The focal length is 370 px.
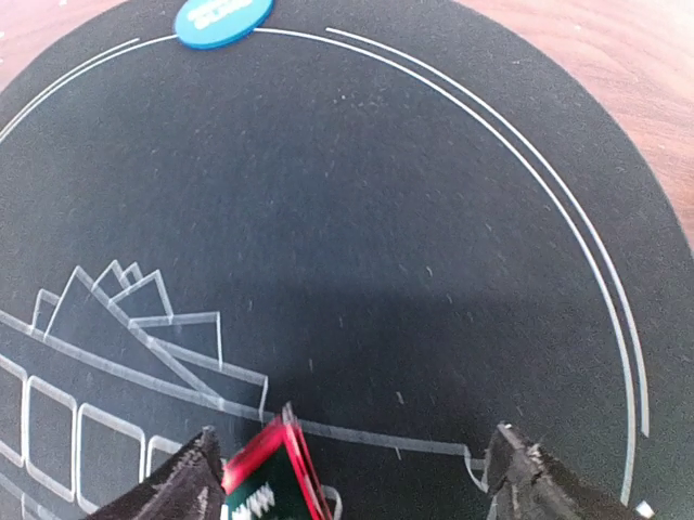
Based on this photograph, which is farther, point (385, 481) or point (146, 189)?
point (146, 189)

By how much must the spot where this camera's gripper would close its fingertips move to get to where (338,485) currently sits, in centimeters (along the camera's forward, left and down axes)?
(0.7, 0.6, 1.6)

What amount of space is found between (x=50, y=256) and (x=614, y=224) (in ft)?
0.74

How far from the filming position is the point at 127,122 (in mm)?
132

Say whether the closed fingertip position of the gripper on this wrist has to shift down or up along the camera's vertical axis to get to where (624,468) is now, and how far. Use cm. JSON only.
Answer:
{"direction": "down", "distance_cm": 2.1}

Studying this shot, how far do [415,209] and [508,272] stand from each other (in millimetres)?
36

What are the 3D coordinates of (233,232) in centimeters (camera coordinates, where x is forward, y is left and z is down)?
(11.8, 3.9, -0.8)

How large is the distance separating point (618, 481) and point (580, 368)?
0.05 meters

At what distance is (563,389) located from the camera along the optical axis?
101 millimetres

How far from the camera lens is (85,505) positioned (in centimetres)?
9.9

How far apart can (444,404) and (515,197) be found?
7.1cm

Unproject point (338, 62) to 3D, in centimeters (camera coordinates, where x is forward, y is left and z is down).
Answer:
(13.0, 0.5, -7.6)

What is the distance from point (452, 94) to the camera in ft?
0.41

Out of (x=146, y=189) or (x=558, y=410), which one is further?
(x=146, y=189)

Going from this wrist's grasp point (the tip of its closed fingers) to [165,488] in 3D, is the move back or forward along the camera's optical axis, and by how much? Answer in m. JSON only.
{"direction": "back", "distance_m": 0.031}

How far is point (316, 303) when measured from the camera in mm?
111

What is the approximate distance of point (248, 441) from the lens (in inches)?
4.06

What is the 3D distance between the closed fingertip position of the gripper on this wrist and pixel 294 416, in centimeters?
2.4

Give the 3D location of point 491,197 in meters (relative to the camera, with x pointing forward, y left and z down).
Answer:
(0.115, -0.046, -0.020)

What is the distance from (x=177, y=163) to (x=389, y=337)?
99mm

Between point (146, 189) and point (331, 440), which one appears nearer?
point (331, 440)

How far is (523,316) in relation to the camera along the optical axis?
0.11 meters

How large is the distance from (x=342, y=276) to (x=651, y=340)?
11.5 cm

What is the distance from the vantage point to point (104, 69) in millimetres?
141

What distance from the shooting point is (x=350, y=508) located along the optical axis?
9.7cm
